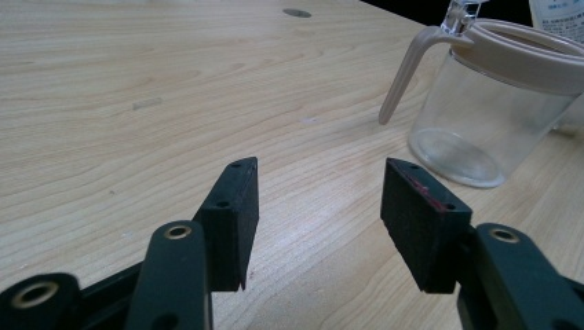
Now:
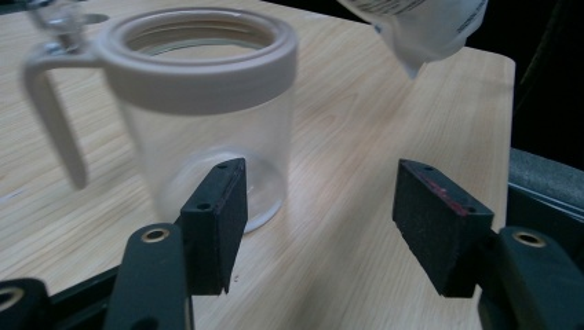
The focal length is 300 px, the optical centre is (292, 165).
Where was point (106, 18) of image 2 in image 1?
[310, 14]
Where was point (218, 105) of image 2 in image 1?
[560, 85]
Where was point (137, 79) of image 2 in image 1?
[519, 58]
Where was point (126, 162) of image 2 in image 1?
[376, 120]
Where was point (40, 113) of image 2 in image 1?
[408, 67]
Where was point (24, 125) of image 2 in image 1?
[295, 78]
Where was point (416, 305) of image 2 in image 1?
out of view
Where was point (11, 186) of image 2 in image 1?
[309, 114]
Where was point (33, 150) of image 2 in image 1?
[310, 95]
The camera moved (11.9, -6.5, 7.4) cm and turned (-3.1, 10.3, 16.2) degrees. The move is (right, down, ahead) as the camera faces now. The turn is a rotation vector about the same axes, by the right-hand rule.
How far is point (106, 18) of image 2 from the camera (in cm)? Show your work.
Match in image 1: (310, 14)
Lens distortion: small
Without the rotation = (310, 14) rotated by (3.1, -10.3, -16.2) degrees = (209, -1)
Disparity in x = 209 − 106 = 103 px
Pixels from centre = 209 − 292 = -83 px
Depth = (focal length × move right − pixels from centre × move ahead) / disparity = (300 × 11.9 − (-83) × 7.4) / 103 = (3570 − (-614.2)) / 103 = 4184.2 / 103 = 40.6 cm
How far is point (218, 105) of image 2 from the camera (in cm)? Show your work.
Match in image 1: (560, 85)
Lens distortion: small
Without the rotation = (560, 85) rotated by (3.1, -10.3, -16.2) degrees = (450, 21)
Disparity in x = 450 − 218 = 232 px
Pixels from centre = 450 − 292 = 158 px
Depth = (focal length × move right − pixels from centre × move ahead) / disparity = (300 × 11.9 − 158 × 7.4) / 232 = (3570 − 1169.2) / 232 = 2400.8 / 232 = 10.3 cm
